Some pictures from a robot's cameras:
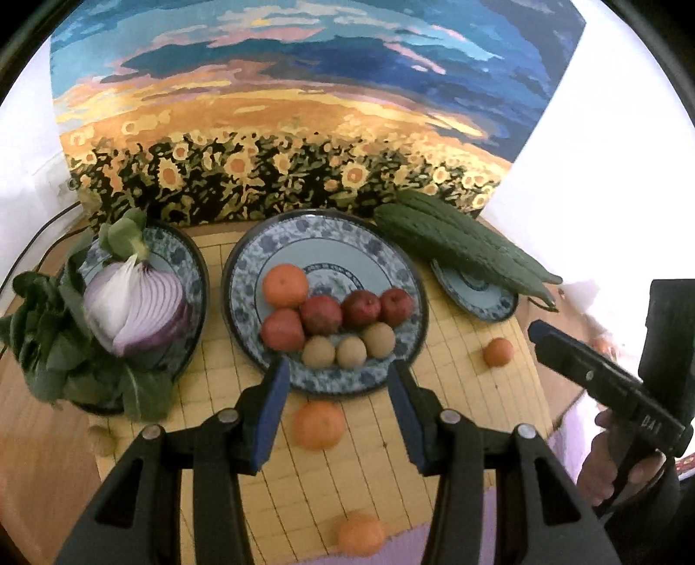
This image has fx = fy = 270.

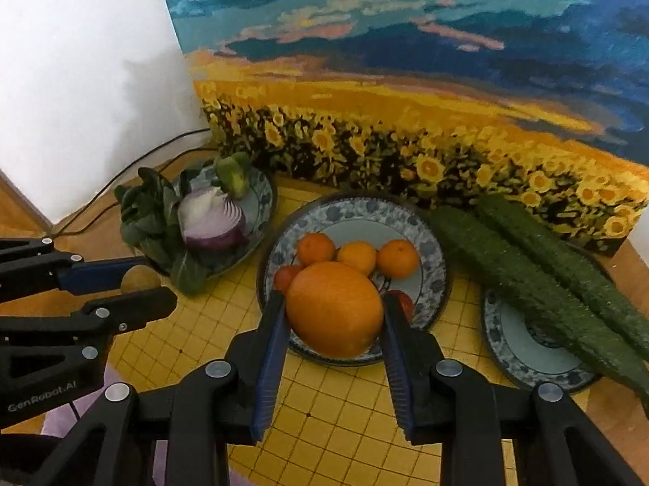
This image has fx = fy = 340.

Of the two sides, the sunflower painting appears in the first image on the left.
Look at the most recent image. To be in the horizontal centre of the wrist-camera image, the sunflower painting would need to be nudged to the left.
